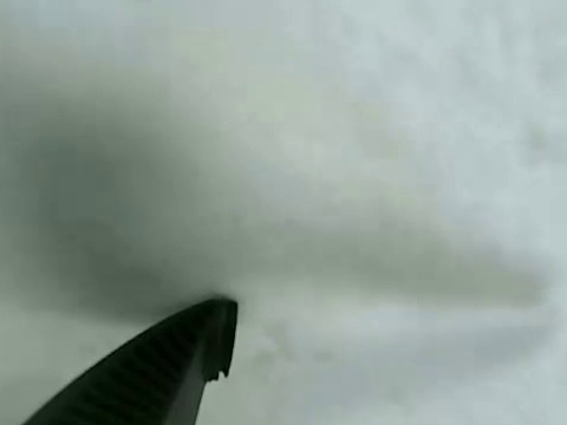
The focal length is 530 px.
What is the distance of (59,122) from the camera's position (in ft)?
0.368

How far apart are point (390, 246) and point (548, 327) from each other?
0.054 m

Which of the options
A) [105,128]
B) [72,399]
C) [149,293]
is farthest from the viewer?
[149,293]

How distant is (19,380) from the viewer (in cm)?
15.0

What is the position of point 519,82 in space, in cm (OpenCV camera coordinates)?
(4.8, -2.7, 11.6)

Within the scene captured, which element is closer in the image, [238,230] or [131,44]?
[131,44]

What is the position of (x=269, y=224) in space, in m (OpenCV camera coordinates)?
(-0.003, 0.003, 0.130)

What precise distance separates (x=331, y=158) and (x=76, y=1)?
61mm

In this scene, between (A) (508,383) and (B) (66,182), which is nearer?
(B) (66,182)

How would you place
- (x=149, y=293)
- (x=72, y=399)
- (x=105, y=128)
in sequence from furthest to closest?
(x=149, y=293)
(x=105, y=128)
(x=72, y=399)

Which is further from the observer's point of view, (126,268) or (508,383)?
(508,383)

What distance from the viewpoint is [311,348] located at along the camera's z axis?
0.498 feet

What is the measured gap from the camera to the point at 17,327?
0.459 feet

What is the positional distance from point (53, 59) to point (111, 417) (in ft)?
0.228

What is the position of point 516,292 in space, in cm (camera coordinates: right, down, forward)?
(6.1, 2.1, 14.6)

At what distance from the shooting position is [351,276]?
0.141 meters

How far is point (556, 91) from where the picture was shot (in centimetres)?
11.7

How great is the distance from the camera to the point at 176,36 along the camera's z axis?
0.105 meters

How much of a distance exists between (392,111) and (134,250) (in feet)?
0.227

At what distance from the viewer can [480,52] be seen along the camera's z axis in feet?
0.367

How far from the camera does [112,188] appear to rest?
0.121m

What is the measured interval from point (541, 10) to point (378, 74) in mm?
32

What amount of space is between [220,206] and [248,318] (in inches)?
1.42
